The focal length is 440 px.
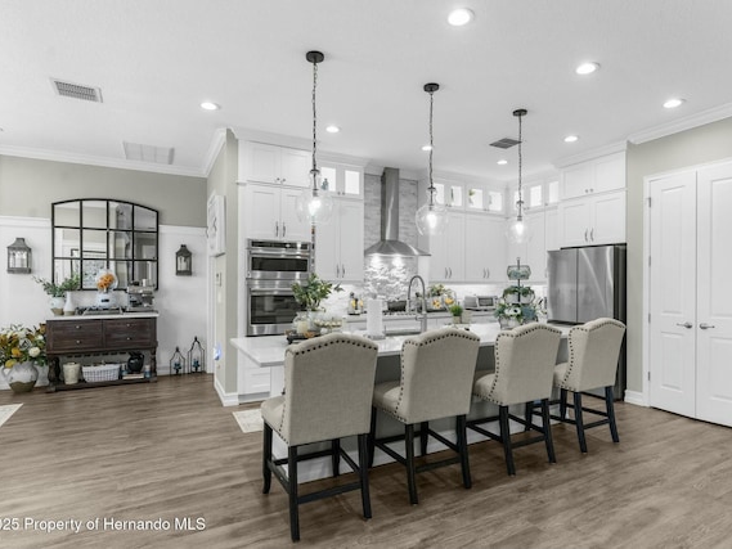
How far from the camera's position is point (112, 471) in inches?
124

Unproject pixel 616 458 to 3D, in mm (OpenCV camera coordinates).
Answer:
(1886, 1381, 3261)

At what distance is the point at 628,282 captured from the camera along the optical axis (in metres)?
4.82

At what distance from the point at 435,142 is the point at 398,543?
413 centimetres

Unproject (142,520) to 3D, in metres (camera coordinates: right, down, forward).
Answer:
(-1.24, 1.37, 2.52)

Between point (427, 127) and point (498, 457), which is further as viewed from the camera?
point (427, 127)

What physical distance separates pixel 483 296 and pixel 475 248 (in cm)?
88

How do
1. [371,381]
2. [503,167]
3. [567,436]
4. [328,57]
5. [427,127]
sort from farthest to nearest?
[503,167] → [427,127] → [567,436] → [328,57] → [371,381]

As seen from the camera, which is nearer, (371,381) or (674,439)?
(371,381)

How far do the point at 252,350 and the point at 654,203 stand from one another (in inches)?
170

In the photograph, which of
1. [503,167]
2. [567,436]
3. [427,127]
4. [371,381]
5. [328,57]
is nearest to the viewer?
[371,381]

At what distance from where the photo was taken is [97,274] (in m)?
5.99

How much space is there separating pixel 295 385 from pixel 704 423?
407 cm

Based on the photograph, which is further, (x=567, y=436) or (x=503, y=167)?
(x=503, y=167)

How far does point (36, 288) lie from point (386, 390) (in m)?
5.20

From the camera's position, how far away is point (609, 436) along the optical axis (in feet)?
12.2

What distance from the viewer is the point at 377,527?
2394 mm

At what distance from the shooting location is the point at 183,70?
11.2 feet

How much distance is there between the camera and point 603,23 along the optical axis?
105 inches

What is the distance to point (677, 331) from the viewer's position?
4.34m

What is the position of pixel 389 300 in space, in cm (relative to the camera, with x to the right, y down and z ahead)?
(34, 37, 634)

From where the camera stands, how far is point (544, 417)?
319 centimetres

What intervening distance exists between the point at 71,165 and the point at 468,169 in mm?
5331
